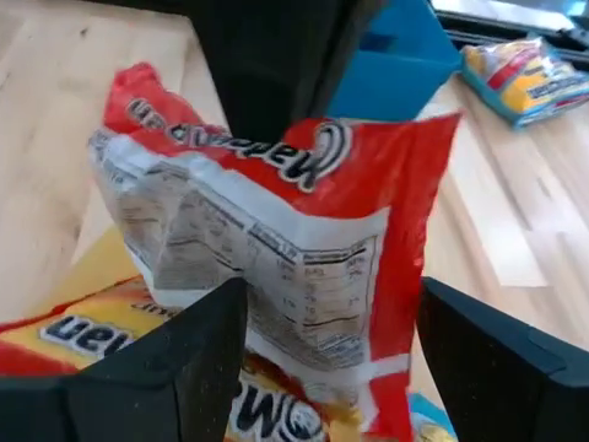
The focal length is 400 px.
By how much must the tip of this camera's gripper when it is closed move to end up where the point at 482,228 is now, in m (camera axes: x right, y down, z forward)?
(0.133, -0.013, 0.194)

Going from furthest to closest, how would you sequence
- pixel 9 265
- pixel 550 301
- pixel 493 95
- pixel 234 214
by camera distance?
pixel 493 95 > pixel 550 301 > pixel 9 265 > pixel 234 214

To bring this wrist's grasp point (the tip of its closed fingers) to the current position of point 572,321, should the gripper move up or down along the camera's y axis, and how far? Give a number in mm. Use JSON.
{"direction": "down", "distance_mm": 49}

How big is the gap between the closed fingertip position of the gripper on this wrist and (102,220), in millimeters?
188

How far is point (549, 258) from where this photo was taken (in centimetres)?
29.7

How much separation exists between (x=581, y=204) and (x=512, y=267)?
12.1 centimetres

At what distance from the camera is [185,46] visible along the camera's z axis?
375mm

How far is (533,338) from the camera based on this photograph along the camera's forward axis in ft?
0.23

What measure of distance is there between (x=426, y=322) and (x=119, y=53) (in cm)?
35.8

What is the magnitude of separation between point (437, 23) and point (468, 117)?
0.10 metres

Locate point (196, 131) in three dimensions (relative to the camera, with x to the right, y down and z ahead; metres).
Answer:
(-0.025, -0.023, 0.102)

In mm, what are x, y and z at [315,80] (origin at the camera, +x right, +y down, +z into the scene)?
(5, -33, 94)

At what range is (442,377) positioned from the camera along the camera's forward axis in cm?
8.9

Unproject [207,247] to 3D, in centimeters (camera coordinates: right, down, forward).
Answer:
(-2.2, 0.7, 10.2)

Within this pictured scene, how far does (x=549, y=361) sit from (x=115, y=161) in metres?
0.11

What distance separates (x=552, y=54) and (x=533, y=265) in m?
0.27

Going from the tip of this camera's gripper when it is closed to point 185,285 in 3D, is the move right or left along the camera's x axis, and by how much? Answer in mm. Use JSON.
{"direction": "left", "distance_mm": 43}

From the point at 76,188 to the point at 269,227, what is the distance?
212 mm

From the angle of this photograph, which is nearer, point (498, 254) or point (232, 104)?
point (232, 104)

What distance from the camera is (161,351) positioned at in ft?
0.21

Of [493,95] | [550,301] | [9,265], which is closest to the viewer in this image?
[9,265]

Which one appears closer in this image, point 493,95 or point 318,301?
point 318,301

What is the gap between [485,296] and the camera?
264 millimetres

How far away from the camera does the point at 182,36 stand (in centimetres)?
38.5

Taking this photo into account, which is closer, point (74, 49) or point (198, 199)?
point (198, 199)

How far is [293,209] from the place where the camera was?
0.09 metres

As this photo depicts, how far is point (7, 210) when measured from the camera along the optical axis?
0.772 ft
